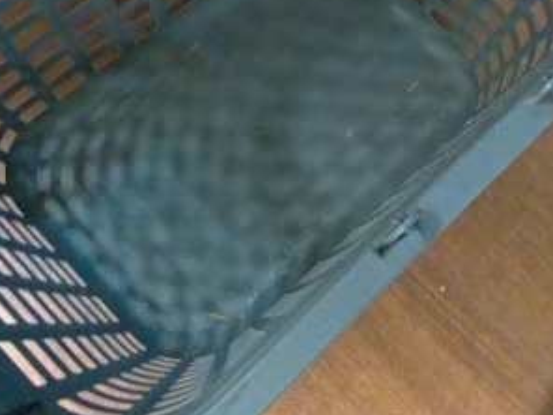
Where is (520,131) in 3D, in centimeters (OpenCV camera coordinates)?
(10.6, -3.3, 25.3)

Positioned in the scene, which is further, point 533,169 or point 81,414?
point 533,169

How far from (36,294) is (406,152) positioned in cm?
30.4

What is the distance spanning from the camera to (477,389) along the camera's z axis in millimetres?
491

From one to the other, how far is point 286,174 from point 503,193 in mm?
201

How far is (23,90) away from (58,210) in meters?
0.09

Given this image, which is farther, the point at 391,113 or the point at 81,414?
the point at 391,113

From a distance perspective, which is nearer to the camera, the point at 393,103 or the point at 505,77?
the point at 505,77

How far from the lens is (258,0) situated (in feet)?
1.77

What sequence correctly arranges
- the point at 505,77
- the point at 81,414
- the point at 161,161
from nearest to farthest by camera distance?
the point at 81,414, the point at 505,77, the point at 161,161

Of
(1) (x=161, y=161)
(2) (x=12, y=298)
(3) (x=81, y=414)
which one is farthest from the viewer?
(1) (x=161, y=161)

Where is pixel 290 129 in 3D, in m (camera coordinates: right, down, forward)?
(0.014, -0.065, 0.512)

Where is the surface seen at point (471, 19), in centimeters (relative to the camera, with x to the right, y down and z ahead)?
(16.1, -15.5, 48.5)

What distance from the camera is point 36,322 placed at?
308 millimetres

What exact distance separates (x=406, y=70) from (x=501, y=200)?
0.480 ft

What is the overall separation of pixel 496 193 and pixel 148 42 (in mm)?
327

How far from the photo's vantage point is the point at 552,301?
0.51 metres

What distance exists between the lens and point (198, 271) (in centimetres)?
48.4

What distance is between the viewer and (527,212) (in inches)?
20.88

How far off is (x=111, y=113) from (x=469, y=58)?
305mm

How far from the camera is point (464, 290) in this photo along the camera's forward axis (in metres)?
0.51

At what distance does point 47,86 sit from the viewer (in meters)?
0.48

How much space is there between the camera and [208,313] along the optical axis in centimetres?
47.7
